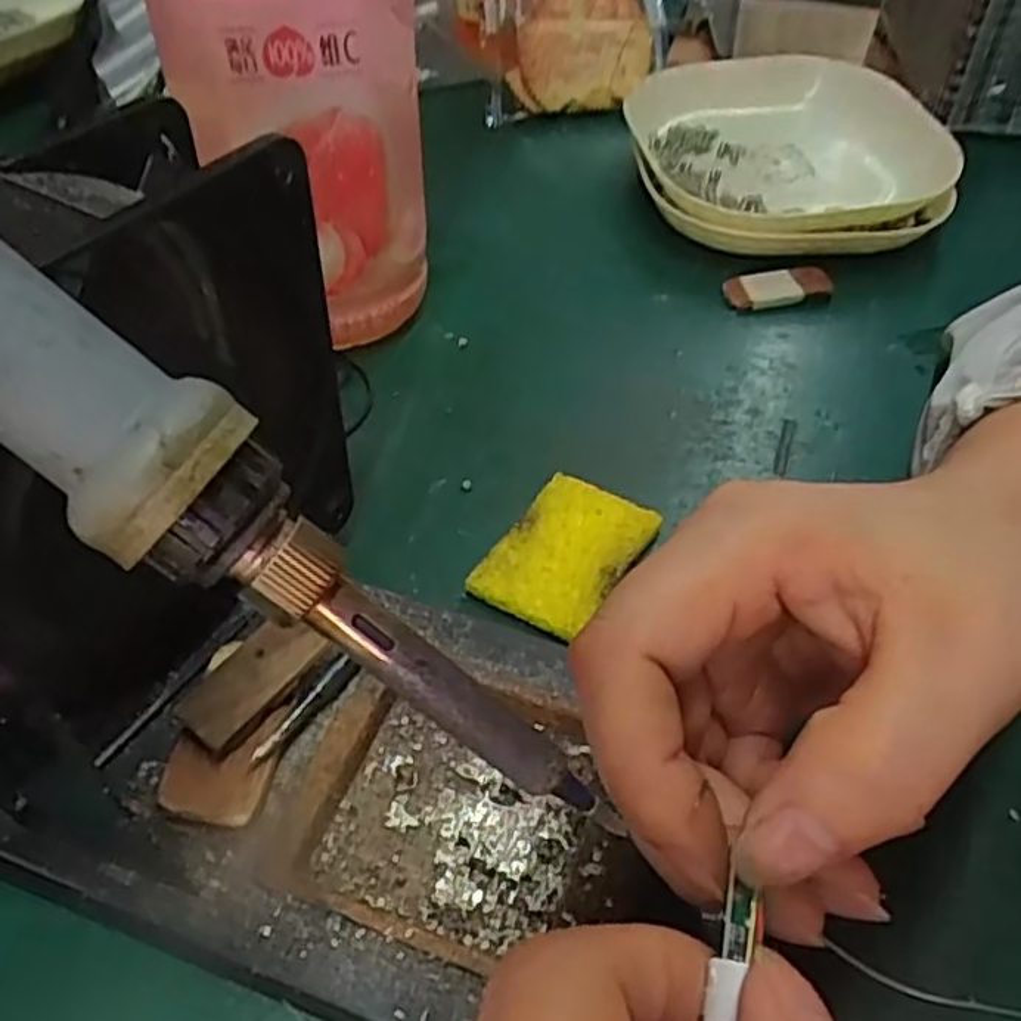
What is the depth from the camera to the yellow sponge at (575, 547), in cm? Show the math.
Edges: (614, 493), (513, 616)
Physical span parallel to the image plane ≈ 5.0 cm
Span in the image = √((614 - 513)² + (616 - 493)²) = 159 px
Focal length ≈ 870 px
Depth = focal length × physical span / span in the image = 870 × 5.0 / 159 = 27.4 cm
